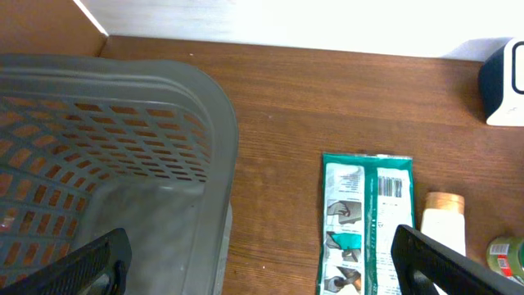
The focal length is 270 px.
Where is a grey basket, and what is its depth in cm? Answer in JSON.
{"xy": [119, 139], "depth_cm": 31.2}
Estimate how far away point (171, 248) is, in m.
0.395
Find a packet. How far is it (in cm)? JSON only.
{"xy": [368, 180], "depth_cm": 42.3}
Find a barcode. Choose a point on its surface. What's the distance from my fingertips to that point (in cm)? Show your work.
Where the fingertips would meet: at (260, 242), depth ≈ 9.5 cm
Barcode: at (390, 183), depth ≈ 41.7 cm
Forward = object depth - fingertip depth = 41.7 - 9.5 = 32.2 cm
Right of the fingertips ≈ 20.1 cm
Down from the fingertips ≈ 2.3 cm
Straight-line distance = √(forward² + right² + down²) = √(32.2² + 20.1² + 2.3²) = 38.0 cm
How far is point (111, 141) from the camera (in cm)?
30.9
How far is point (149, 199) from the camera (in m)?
0.423
